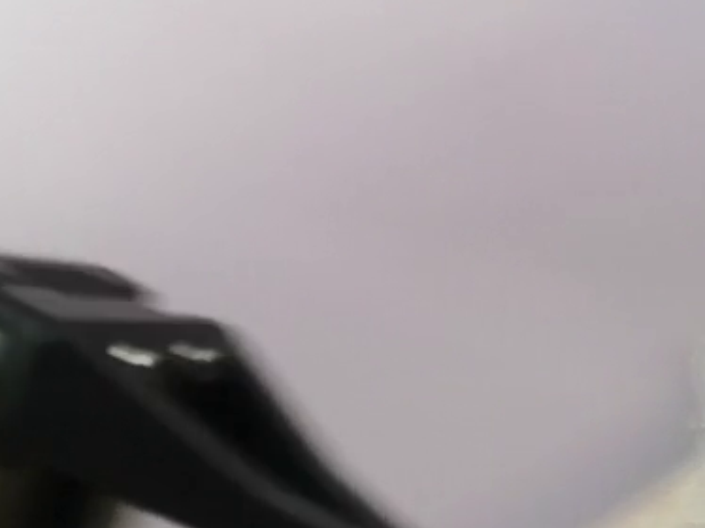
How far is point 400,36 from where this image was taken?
1.932 ft

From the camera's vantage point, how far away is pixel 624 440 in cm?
68.9

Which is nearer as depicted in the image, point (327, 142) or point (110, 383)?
point (110, 383)

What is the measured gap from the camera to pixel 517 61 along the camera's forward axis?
0.60 meters

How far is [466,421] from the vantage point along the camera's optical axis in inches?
26.50

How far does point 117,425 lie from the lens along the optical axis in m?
0.15

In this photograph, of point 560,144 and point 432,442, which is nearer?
point 560,144

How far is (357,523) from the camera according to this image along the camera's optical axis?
0.507 feet

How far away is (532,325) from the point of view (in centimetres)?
65.5

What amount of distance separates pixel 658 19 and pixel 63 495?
0.53 meters

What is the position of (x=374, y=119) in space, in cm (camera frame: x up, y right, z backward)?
(9.1, 1.3, -60.3)

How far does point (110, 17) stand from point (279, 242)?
0.18 metres

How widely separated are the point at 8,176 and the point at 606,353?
16.61 inches

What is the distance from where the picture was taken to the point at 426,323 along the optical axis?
2.124 ft

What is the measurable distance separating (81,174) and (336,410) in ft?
0.76

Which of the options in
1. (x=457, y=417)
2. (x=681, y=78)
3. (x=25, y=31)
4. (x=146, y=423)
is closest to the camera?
(x=146, y=423)

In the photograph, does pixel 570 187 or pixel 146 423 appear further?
pixel 570 187

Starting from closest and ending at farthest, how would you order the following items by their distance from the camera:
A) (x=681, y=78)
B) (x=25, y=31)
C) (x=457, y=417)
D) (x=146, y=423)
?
(x=146, y=423) < (x=25, y=31) < (x=681, y=78) < (x=457, y=417)

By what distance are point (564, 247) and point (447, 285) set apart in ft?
0.27

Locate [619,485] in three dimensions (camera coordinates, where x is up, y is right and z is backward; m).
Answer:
(-0.168, 0.201, -0.700)

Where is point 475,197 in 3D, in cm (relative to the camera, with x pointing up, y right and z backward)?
(4.4, 8.1, -62.4)

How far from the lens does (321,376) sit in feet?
2.14

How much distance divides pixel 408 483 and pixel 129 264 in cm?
25.2
